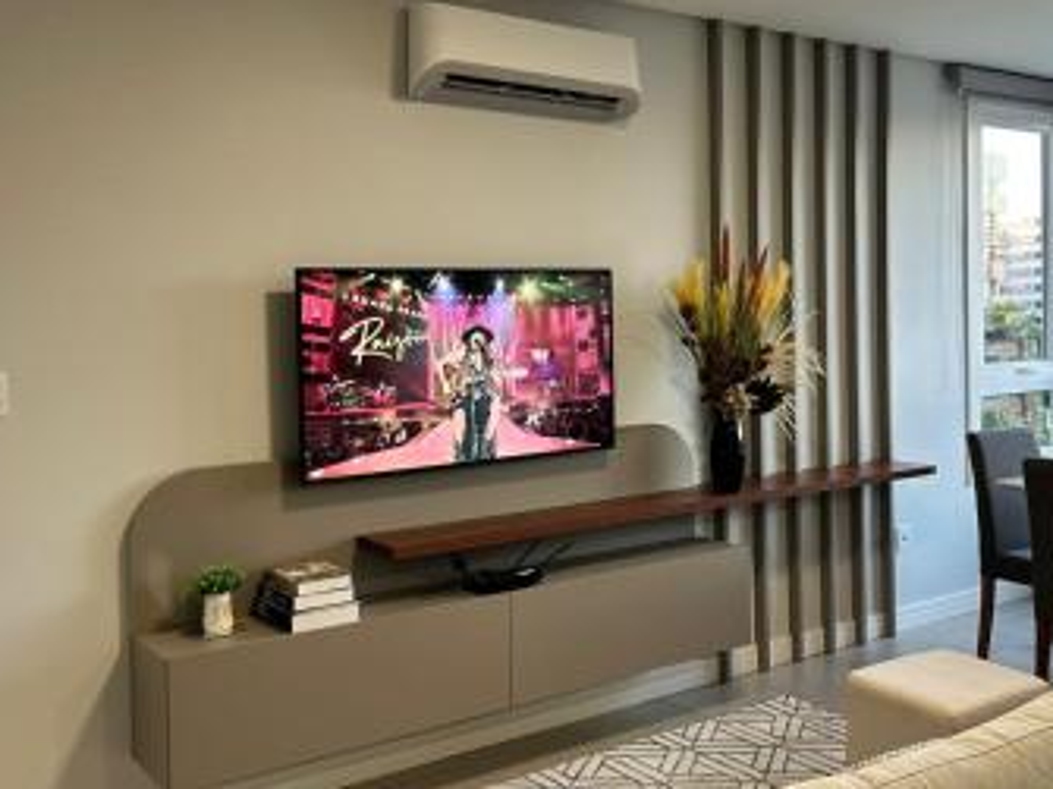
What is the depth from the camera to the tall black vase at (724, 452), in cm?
426.6
